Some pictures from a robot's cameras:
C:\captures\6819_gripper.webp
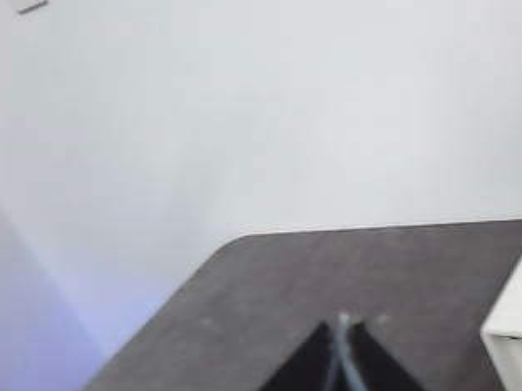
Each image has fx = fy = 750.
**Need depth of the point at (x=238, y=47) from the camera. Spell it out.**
one hundred six centimetres

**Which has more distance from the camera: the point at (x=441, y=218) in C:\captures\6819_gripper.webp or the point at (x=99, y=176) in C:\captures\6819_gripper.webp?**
the point at (x=99, y=176) in C:\captures\6819_gripper.webp

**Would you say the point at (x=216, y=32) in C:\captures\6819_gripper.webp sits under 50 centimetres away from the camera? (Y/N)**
N

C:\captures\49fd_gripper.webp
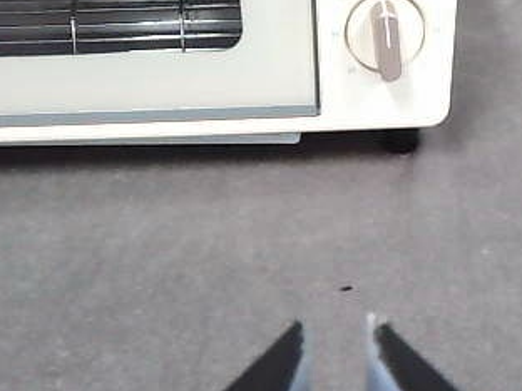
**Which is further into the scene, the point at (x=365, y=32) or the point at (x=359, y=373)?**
the point at (x=365, y=32)

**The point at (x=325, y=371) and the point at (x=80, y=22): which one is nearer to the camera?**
the point at (x=325, y=371)

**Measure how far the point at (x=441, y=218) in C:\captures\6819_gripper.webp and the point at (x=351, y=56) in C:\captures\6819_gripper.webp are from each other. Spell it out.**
twenty-six centimetres

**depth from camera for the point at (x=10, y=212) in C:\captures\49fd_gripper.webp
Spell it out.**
thirty-eight centimetres

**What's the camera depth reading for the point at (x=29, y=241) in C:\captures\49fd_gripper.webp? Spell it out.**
thirty-six centimetres

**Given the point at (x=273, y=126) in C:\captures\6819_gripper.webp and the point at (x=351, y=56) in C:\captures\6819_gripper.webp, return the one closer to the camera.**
the point at (x=351, y=56) in C:\captures\6819_gripper.webp

